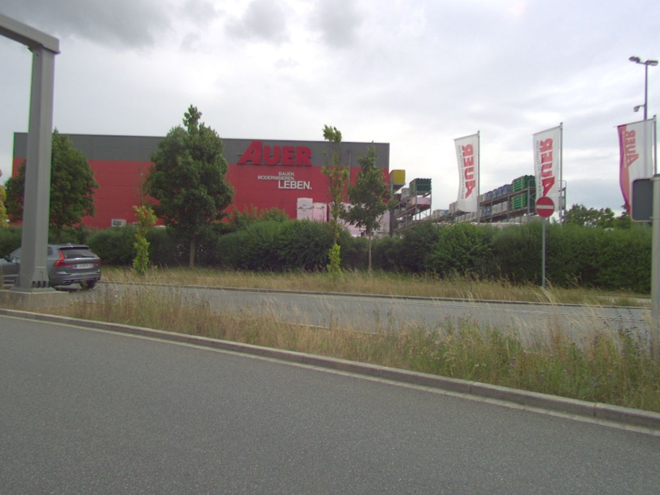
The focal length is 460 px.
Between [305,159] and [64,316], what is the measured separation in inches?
1363

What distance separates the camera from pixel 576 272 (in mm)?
17934

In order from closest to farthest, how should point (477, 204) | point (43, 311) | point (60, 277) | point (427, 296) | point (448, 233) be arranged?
point (43, 311), point (427, 296), point (60, 277), point (448, 233), point (477, 204)

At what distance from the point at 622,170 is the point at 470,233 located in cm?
780

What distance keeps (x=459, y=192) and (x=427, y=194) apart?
8727 millimetres

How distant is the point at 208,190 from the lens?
1082 inches

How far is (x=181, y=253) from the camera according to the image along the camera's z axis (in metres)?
30.3

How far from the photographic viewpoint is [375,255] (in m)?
25.0

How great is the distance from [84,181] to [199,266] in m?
11.0

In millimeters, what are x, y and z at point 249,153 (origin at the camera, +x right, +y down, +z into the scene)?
(-7447, -8417, 42233)

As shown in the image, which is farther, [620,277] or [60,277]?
[620,277]

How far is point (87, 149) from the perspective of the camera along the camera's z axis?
1646 inches

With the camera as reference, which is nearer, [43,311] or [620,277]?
[43,311]

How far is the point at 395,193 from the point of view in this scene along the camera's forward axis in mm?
23271

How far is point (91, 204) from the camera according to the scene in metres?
33.9

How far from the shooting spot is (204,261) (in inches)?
1167

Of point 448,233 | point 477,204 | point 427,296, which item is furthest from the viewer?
point 477,204

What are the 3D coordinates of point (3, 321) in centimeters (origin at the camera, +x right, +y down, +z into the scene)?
(-647, 143, 884)

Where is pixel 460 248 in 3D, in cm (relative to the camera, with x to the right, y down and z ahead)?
(551, 4, 1987)

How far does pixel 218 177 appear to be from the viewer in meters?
27.1

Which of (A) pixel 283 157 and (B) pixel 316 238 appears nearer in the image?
(B) pixel 316 238

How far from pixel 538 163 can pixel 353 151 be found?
21.7 m

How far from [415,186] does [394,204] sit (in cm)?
1166
